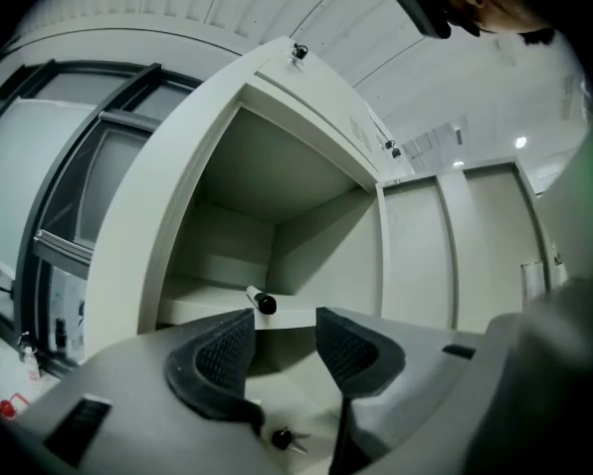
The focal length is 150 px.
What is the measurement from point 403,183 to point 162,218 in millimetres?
298

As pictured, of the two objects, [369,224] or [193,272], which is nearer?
[369,224]

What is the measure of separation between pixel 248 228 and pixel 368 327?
495 mm

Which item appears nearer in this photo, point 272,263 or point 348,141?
point 348,141

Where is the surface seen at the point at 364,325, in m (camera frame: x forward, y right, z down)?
(0.077, 0.040, 0.051)

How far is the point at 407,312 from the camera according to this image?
0.541 feet

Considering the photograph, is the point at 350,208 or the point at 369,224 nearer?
the point at 369,224

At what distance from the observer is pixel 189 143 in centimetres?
7.0

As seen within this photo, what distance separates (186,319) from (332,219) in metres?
0.32

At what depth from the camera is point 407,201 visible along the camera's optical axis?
0.684 ft

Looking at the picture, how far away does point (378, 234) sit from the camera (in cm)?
23.6

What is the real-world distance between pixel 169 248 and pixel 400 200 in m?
0.29

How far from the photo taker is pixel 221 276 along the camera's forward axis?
0.43m

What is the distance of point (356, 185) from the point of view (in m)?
0.30

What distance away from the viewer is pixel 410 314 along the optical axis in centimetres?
16.1

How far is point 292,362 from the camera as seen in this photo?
0.30 metres

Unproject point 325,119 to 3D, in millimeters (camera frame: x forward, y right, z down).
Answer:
(176, 42, -163)

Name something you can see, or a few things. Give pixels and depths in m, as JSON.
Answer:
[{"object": "shelf", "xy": [200, 306], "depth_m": 0.105}, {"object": "marker", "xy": [262, 302], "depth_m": 0.133}]
